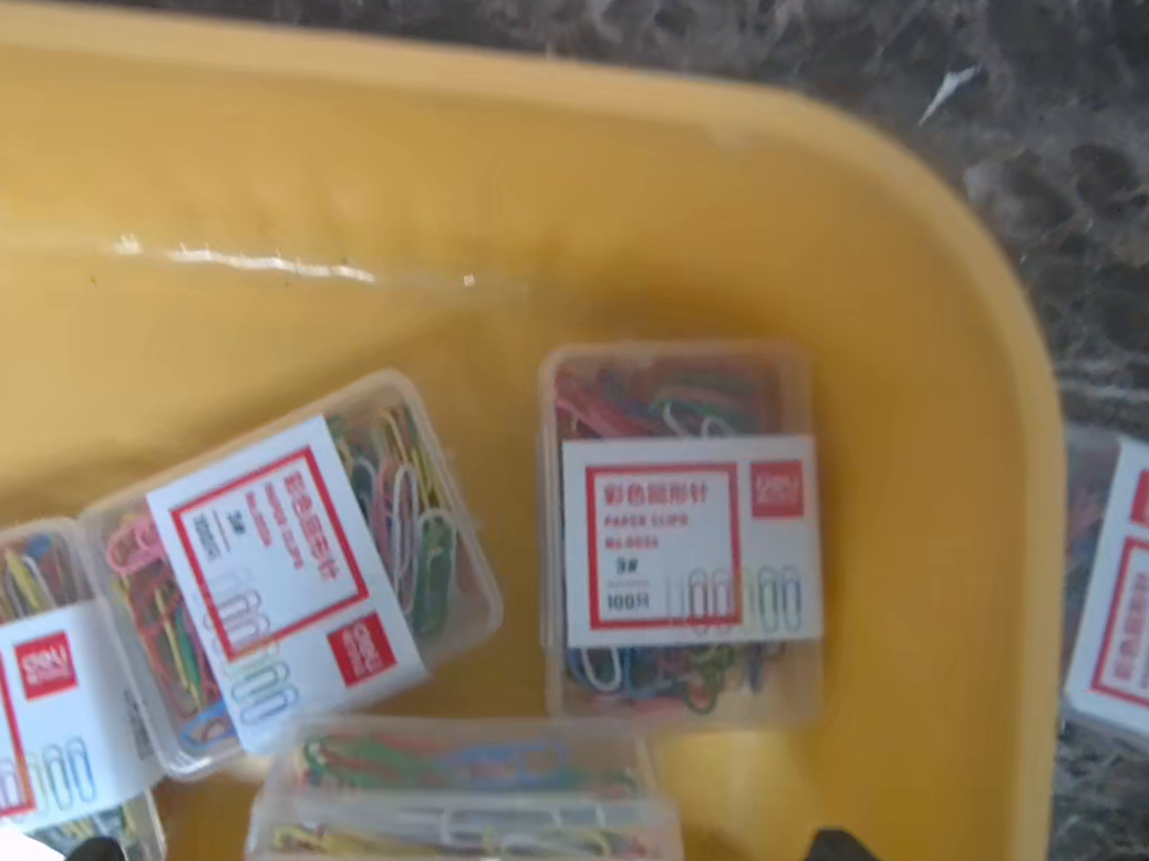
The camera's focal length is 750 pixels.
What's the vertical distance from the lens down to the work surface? 16.8 centimeters
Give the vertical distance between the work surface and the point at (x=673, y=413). 2.7 centimeters
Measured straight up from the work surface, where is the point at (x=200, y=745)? 3.0 centimeters
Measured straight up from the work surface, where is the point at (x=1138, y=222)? 0.0 centimeters
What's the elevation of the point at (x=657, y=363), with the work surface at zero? 2.5 centimeters
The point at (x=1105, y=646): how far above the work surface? 2.5 centimeters
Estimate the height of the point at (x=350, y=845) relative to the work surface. 4.5 centimeters
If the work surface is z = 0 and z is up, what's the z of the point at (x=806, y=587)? 3.0 centimeters
